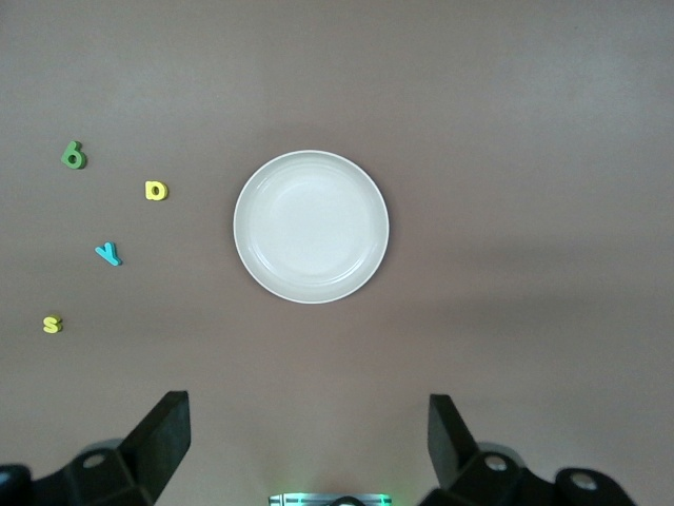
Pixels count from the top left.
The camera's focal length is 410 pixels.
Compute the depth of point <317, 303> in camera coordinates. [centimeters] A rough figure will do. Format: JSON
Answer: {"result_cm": 55}
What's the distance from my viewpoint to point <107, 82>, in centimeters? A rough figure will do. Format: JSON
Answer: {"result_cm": 50}
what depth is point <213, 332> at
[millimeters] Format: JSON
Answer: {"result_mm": 584}
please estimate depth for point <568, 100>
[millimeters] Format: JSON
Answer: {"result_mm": 502}
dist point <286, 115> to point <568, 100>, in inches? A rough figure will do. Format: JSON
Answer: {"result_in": 14}
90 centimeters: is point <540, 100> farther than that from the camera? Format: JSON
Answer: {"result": false}
